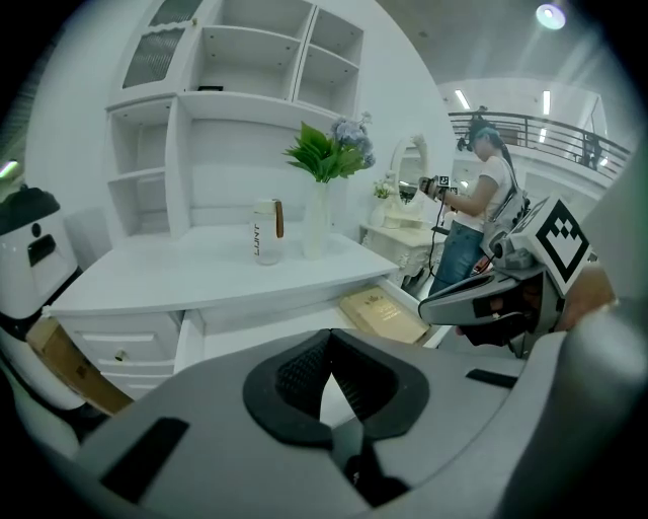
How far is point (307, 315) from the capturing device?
0.41 metres

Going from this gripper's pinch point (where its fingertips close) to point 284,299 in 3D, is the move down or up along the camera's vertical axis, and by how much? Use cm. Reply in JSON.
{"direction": "down", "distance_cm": 5.8}

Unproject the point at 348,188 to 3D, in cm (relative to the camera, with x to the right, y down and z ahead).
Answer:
(15.8, -45.9, 94.8)

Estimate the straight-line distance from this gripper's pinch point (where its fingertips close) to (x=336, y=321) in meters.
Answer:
0.31

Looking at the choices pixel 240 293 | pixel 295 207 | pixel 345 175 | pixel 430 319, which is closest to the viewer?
pixel 430 319

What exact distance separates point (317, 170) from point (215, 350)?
475 millimetres

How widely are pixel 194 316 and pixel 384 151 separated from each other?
1375 mm

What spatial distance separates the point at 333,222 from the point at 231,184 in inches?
21.36

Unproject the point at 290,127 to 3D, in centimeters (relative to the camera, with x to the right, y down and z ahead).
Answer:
(-17.2, -64.9, 61.5)

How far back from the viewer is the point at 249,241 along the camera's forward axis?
50.4 centimetres

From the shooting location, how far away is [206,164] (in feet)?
1.74

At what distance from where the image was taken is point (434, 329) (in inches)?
12.98

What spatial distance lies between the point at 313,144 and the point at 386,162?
99.8cm

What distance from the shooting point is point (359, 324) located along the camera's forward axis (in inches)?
14.69

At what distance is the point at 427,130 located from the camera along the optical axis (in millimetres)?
1076

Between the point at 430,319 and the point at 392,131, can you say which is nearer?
the point at 430,319

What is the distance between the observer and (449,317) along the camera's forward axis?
0.12m

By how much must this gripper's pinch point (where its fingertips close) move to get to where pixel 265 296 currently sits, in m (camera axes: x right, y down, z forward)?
(-0.122, 0.022, 0.171)

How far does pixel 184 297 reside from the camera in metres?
0.22

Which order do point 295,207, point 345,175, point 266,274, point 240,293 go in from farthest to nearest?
1. point 295,207
2. point 345,175
3. point 266,274
4. point 240,293

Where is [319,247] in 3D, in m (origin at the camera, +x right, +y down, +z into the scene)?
(-0.015, -0.028, 0.425)

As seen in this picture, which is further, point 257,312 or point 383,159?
point 383,159

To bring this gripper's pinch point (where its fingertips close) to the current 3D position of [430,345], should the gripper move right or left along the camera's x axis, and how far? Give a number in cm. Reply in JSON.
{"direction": "right", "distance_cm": 18.7}

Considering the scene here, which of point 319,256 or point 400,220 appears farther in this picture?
point 400,220

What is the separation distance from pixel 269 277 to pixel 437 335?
14.75 inches

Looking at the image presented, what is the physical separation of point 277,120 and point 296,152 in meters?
0.45

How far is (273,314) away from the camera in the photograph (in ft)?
1.28
